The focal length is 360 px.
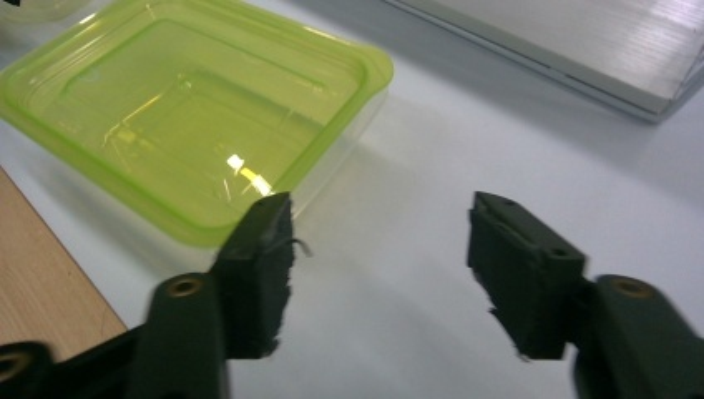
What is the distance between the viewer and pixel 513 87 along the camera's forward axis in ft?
0.698

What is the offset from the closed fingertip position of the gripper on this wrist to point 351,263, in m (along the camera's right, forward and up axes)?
(-0.009, 0.052, -0.023)

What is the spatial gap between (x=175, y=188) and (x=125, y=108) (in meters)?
0.074

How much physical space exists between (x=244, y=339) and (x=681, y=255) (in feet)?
0.617

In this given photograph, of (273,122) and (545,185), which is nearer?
(545,185)

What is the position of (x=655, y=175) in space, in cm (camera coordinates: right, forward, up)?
(15.1, 17.9, 1.2)

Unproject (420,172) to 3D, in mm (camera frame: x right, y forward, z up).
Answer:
(36, 187, 14)

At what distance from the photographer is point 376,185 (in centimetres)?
18.4

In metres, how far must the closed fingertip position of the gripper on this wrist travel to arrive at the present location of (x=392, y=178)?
0.077

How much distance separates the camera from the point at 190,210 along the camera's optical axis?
0.182 meters

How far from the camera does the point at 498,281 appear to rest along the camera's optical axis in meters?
0.085

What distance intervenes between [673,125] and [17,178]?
0.356 metres

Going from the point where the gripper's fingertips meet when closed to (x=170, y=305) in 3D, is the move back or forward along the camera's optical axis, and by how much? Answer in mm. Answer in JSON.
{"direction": "back", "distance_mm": 51}

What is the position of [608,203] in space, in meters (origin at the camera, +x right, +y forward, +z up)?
(0.124, 0.172, -0.002)

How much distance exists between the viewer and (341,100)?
215 mm

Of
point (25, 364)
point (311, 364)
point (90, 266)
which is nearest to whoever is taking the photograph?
point (25, 364)

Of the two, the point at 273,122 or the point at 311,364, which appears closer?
the point at 311,364

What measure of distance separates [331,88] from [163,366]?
0.194 metres

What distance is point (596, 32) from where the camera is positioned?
21.3 centimetres

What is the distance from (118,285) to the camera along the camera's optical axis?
0.162m

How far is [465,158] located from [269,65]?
138 millimetres

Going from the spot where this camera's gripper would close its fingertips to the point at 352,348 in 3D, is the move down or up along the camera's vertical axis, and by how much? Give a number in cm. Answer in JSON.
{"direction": "down", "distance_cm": 5.4}

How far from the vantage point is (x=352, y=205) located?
0.589 feet

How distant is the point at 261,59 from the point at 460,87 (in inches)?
5.09

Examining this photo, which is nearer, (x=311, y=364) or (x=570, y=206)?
(x=311, y=364)

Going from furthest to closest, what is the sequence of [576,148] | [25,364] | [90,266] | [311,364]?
[576,148] → [90,266] → [311,364] → [25,364]

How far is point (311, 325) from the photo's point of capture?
0.497 feet
